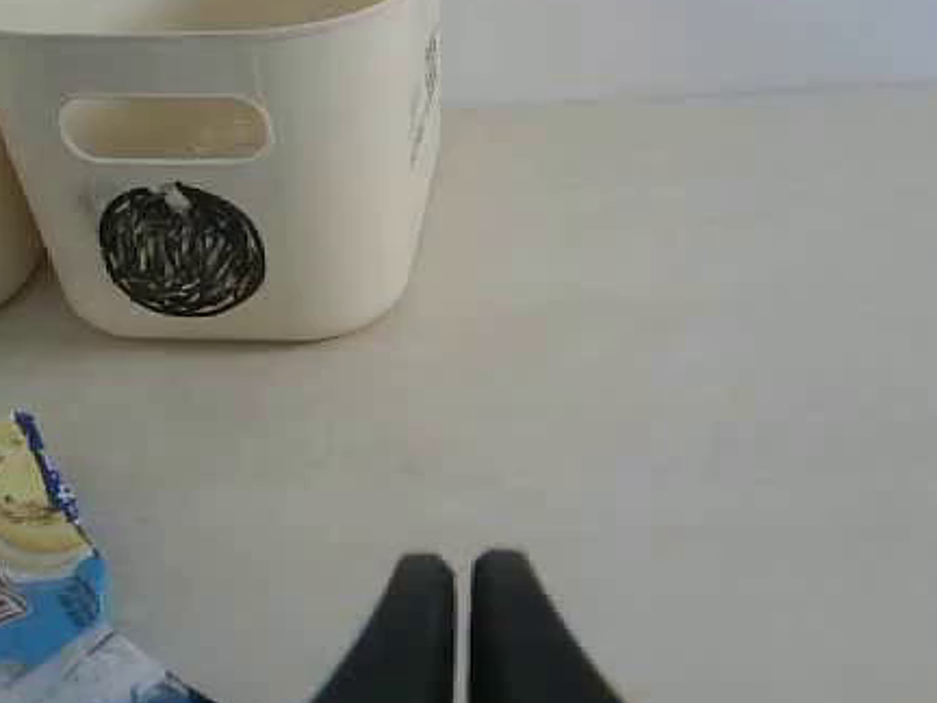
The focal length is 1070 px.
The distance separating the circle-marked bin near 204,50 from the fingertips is 304 mm.
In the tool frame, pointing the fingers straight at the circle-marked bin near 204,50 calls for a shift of 92 mm left and 34 mm up.
